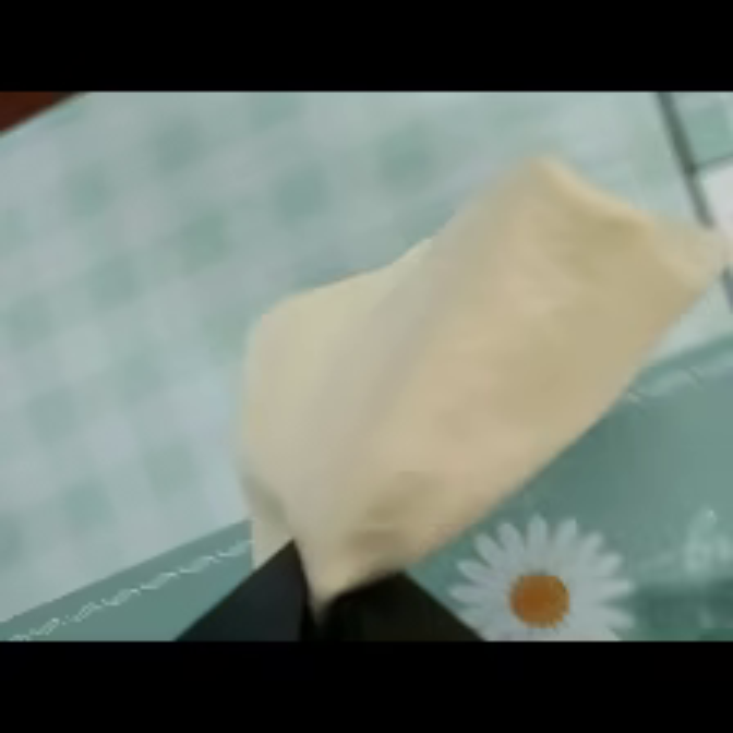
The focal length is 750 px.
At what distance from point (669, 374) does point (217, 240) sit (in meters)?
0.337

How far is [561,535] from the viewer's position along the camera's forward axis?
0.513 meters

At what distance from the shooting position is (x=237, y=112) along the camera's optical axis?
575 millimetres

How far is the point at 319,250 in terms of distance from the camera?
55.8 cm

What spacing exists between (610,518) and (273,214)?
1.067 feet

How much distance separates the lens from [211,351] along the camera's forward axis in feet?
1.893

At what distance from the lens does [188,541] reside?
1.903 ft

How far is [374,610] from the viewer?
0.485 feet

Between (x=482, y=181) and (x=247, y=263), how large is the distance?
0.597 ft

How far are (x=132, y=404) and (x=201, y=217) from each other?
15.5 centimetres

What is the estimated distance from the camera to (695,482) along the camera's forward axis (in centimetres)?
49.6

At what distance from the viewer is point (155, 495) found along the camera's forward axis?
1.921 feet

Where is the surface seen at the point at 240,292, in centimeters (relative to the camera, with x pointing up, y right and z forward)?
(8.7, -5.9, 57.1)

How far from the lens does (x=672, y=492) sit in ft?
1.635

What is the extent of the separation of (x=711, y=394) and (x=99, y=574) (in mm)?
466

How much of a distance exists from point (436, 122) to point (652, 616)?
1.217 ft

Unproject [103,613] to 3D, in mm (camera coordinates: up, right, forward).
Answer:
(-164, -171, 597)

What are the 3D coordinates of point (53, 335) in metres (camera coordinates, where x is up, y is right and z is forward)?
(0.058, -0.214, 0.608)
